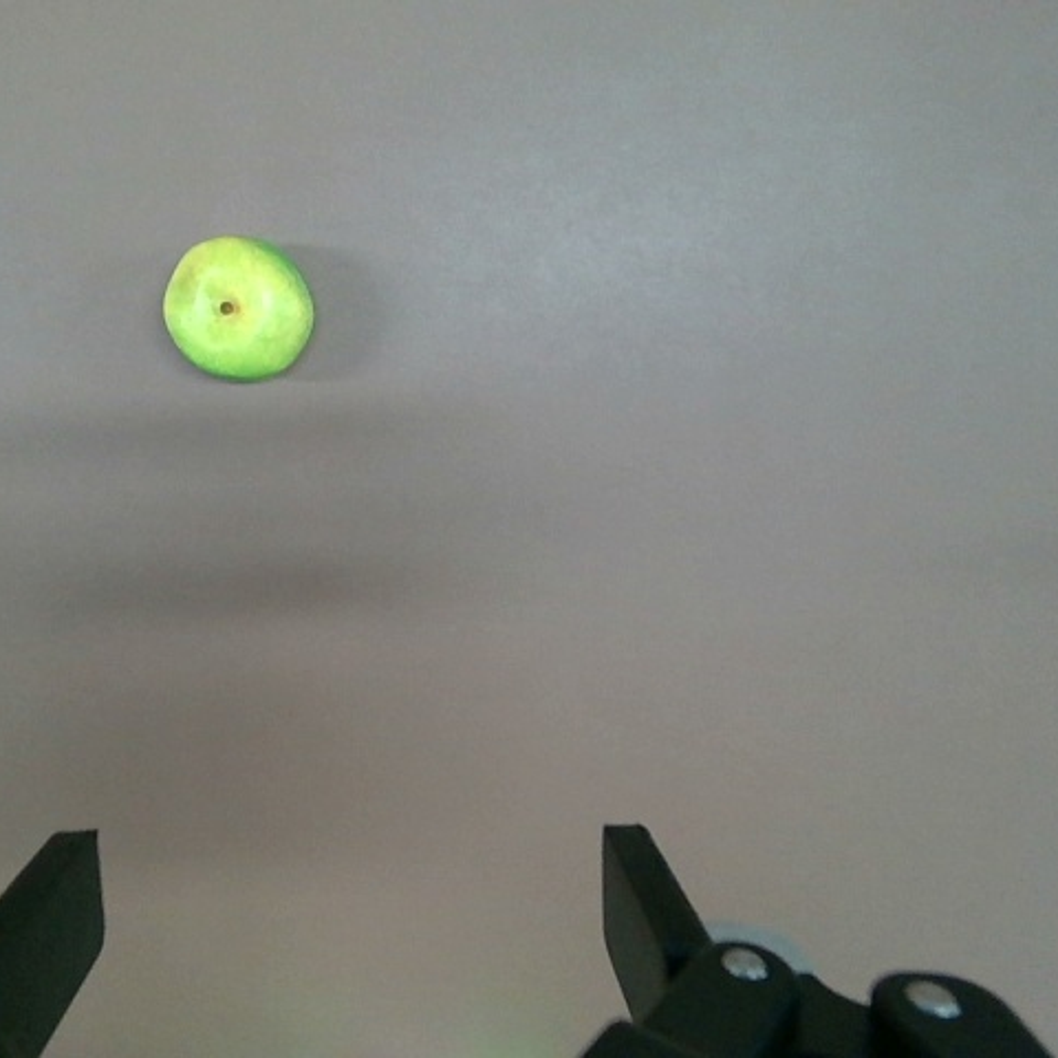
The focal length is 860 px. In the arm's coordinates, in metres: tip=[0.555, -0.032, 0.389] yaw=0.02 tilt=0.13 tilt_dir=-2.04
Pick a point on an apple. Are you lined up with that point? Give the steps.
Apple: at (239, 309)
Where the gripper would land: (422, 486)
Error right in the image ≈ -0.095 m
Error up in the image ≈ 0.109 m
Image right, in the arm's axes = (cos(yaw), sin(yaw)) = (cos(0.02), sin(0.02)) = (1.000, 0.020)
Image up, in the arm's axes = (-sin(yaw), cos(yaw)) = (-0.020, 1.000)
Move = error right × image right + error up × image up = -0.095 × (1.000, 0.020) + 0.109 × (-0.020, 1.000) = (-0.097, 0.107) m
New position = tip + move = (0.555, -0.032) + (-0.097, 0.107) = (0.458, 0.075) m
Length of the move = √((-0.097)² + 0.107²) = 0.144 m
Lined up (within 0.02 m)? 0.144 ≥ 0.02, so no
